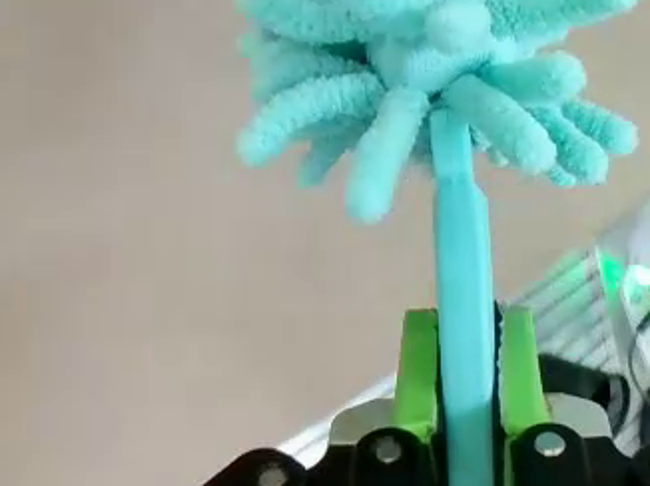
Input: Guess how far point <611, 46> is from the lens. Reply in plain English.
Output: From the lens, point <611, 46> is about 56.8 centimeters away.
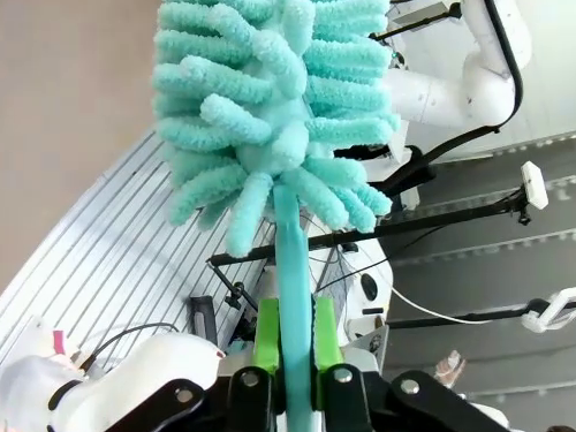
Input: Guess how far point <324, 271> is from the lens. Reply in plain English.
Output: From the lens, point <324, 271> is about 115.7 centimeters away.
